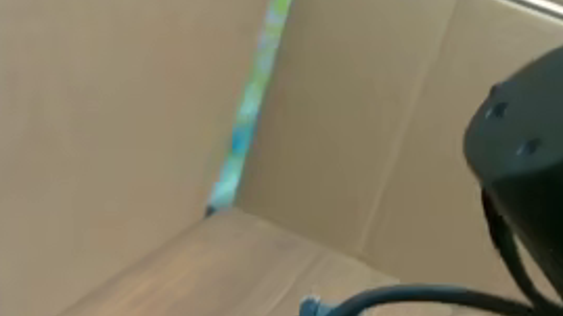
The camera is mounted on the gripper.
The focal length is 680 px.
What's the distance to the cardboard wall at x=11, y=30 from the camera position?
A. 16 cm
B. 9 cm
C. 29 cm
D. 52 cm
D. 52 cm

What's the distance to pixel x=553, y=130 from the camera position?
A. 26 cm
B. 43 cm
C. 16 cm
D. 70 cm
C. 16 cm

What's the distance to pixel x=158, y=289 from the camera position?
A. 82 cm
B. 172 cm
A. 82 cm

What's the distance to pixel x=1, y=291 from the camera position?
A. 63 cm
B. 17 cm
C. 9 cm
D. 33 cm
A. 63 cm

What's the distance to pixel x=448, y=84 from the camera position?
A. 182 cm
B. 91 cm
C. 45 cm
B. 91 cm

